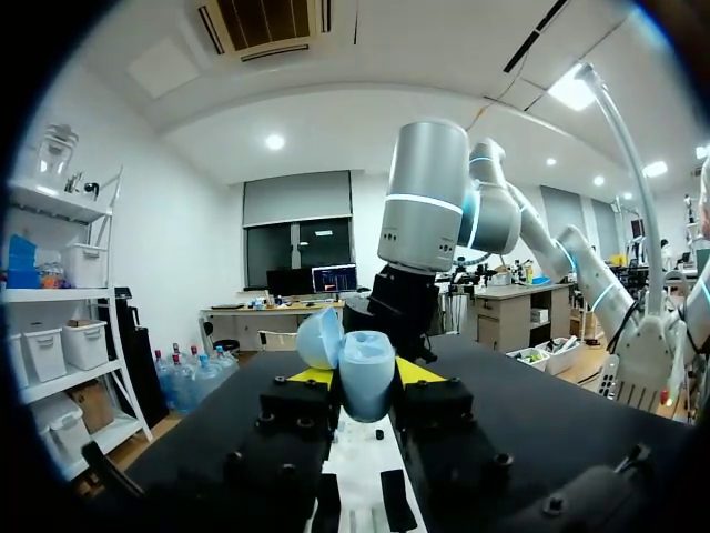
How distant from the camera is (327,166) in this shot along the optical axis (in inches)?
110.12

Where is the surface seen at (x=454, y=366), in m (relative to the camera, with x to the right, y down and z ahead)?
(0.199, 0.216, 0.469)

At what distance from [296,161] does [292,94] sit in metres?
1.188

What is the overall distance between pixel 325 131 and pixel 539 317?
269.6cm

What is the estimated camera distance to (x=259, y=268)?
2952 mm

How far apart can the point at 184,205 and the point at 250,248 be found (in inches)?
46.49

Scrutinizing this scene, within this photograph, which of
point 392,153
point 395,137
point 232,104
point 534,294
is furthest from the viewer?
point 392,153

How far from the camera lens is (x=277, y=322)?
2.640 m

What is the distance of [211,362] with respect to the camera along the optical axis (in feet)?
4.480

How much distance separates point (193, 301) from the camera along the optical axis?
2025 mm

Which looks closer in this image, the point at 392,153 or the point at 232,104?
the point at 232,104

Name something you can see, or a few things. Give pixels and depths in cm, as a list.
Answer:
- light blue earbud case (366, 379): 9.5 cm

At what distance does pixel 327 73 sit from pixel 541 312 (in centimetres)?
266.5

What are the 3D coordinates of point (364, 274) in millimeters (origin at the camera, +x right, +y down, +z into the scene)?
(-18, 46, 2897)

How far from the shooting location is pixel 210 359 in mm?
1426

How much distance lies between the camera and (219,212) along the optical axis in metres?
2.658

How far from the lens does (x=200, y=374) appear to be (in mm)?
1195

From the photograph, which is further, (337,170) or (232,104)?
(337,170)
